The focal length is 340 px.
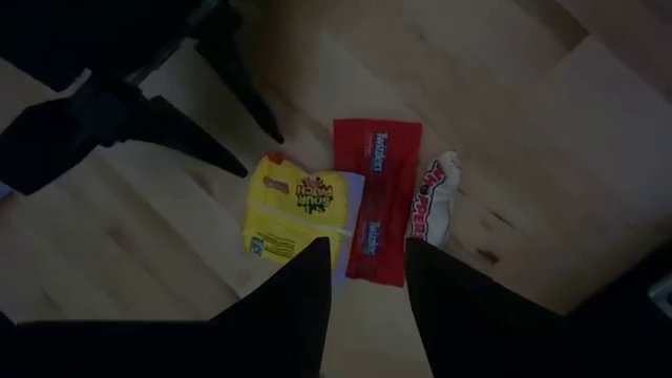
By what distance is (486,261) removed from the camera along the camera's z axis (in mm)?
216

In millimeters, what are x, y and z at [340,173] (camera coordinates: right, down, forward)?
(1, -12, 219)

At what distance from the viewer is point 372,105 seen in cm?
21.3

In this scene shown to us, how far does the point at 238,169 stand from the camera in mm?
221

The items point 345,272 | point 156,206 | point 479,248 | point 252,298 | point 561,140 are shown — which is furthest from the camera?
point 156,206

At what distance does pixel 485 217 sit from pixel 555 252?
0.05 metres

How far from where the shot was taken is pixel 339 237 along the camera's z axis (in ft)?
0.75

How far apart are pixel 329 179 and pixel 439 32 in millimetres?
108

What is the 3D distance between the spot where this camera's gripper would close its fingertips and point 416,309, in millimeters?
23

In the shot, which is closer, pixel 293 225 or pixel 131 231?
pixel 293 225

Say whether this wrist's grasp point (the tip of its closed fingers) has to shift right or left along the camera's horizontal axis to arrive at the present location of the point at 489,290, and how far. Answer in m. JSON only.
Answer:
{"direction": "right", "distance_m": 0.020}

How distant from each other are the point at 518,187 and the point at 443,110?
6.4 centimetres

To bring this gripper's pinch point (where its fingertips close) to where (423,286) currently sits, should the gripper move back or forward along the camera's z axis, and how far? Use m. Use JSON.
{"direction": "back", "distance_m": 0.021}

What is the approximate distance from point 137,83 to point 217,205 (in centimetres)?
9.6

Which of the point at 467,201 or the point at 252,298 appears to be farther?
the point at 467,201

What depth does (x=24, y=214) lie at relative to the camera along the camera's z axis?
11.38 inches

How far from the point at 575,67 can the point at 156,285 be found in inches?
12.75

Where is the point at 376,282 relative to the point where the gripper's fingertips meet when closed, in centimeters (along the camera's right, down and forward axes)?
(1.5, 4.4, 12.5)

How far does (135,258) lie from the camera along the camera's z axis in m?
0.27

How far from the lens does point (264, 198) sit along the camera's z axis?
233 millimetres

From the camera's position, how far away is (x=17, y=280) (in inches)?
12.04

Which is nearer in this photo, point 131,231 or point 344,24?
point 344,24

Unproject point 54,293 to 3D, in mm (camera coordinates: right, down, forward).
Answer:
(-252, 89, 299)

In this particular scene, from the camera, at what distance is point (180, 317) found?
275mm

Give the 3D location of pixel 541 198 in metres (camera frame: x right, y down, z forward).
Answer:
(0.121, 0.004, 0.203)

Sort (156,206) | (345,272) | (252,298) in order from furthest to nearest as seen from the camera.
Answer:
(156,206), (345,272), (252,298)

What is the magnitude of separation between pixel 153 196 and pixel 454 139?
21.9 centimetres
